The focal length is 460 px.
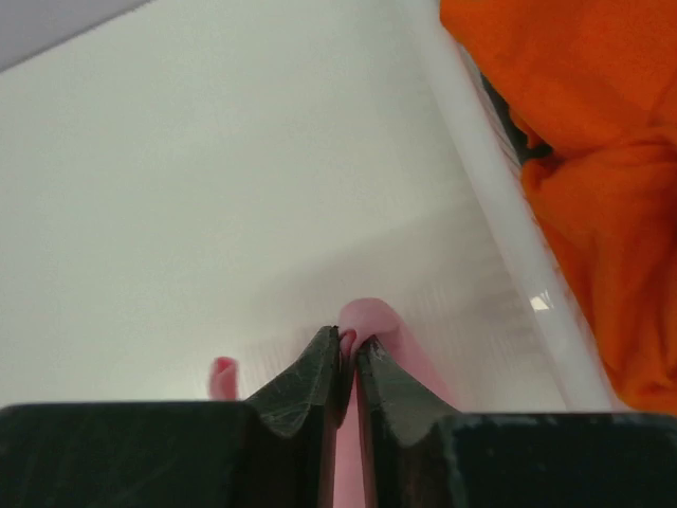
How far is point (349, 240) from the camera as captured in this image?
11.01 inches

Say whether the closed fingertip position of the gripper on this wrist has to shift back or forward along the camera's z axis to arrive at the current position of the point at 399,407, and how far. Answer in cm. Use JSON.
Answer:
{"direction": "back", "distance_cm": 6.8}

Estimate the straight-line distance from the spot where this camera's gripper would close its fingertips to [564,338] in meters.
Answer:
0.072

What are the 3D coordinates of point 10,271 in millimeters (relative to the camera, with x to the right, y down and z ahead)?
(-244, 13, 346)

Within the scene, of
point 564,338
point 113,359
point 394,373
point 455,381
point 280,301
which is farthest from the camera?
point 113,359

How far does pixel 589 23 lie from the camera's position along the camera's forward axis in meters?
0.171

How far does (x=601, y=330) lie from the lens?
0.172 meters

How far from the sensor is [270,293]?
28.9 centimetres

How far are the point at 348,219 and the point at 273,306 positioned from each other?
7.1 centimetres

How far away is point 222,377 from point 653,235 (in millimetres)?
242

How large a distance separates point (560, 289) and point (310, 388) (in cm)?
10.4

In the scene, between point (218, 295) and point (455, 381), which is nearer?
point (455, 381)

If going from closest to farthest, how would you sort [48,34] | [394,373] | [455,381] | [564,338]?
1. [394,373]
2. [564,338]
3. [455,381]
4. [48,34]

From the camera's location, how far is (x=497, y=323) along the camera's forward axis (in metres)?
0.253

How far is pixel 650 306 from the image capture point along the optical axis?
16.3 cm

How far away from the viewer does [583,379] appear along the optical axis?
0.482 feet

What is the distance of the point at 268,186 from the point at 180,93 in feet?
0.317

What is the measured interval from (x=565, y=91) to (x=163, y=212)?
0.253 meters

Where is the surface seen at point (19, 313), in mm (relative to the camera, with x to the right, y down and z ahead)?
(-233, 44, 339)

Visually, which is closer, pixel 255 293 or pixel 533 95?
pixel 533 95

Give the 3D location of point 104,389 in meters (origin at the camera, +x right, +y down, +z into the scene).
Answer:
(-0.159, 0.093, 0.314)

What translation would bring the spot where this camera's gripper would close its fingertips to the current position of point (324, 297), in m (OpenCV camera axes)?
(-0.012, -0.001, 0.132)

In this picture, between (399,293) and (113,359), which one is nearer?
(399,293)

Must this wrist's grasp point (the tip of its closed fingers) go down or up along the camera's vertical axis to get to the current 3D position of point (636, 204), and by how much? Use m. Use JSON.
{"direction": "up", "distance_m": 0.045}

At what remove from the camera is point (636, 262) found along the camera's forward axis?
0.159 meters

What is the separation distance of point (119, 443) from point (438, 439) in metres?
0.022

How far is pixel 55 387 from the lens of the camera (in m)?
0.324
